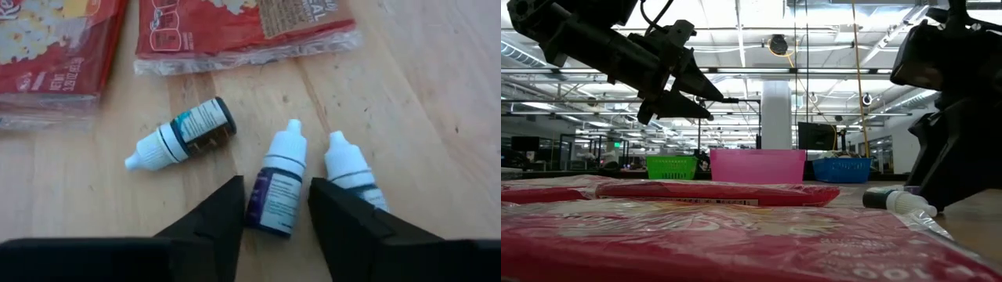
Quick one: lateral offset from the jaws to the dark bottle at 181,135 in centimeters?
left by 3.8
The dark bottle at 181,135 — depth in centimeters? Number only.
9.9
